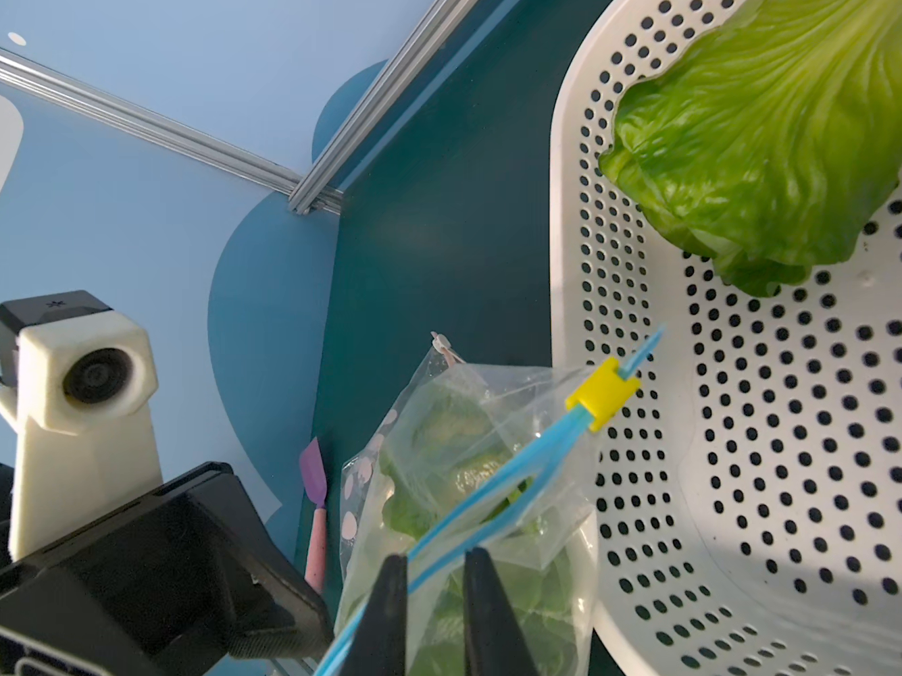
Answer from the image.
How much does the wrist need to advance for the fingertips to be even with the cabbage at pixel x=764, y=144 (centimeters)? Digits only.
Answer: 13.2
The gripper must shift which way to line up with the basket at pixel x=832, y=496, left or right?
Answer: right
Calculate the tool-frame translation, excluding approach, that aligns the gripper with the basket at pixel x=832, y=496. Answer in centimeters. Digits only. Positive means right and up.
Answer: +18.9, -7.5
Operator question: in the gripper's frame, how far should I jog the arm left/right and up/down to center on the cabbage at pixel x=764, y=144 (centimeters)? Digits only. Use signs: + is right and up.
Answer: +13.2, +6.7
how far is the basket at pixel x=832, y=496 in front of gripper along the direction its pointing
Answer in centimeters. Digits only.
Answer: 9.7
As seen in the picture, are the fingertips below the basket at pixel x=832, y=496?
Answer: yes
